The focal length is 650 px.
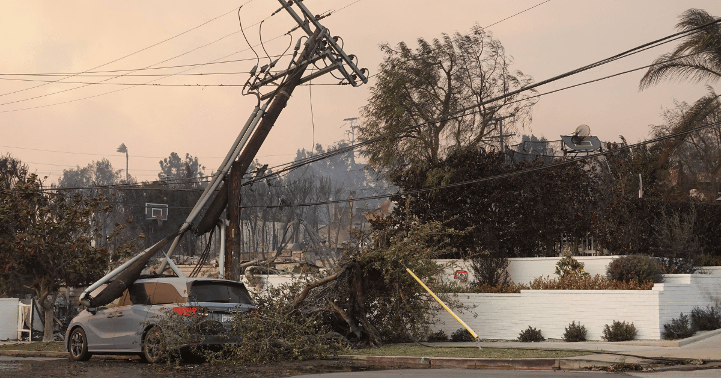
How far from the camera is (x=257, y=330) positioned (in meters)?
13.0

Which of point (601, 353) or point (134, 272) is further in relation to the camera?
point (134, 272)

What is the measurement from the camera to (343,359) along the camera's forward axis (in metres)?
13.4

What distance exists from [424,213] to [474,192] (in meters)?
2.27

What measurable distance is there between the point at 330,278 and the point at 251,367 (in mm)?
3497

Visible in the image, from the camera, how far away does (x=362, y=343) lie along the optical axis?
1538cm

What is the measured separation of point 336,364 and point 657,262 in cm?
956

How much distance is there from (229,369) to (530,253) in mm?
13045

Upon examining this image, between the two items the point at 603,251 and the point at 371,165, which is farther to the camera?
the point at 371,165

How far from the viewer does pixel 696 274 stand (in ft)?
55.5

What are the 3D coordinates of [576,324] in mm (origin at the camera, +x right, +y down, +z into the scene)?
(5441, 3398, 16438)

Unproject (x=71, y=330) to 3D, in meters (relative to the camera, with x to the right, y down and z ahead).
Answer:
(-6.47, 3.17, 14.63)

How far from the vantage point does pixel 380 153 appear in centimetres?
2798

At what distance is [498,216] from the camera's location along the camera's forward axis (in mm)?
21922

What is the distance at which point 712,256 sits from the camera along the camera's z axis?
20.9 m

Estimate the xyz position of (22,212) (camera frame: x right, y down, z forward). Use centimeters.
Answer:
(-1041, 73, 2009)

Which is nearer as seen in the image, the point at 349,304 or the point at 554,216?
the point at 349,304

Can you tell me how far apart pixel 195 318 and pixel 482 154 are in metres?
13.5

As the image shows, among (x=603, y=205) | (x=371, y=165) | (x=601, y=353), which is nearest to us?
(x=601, y=353)

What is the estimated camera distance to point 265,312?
14.0m

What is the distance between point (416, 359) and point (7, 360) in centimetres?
938

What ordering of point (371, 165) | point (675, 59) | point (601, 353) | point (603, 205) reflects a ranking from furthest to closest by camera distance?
1. point (371, 165)
2. point (603, 205)
3. point (675, 59)
4. point (601, 353)

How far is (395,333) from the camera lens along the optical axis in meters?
16.5
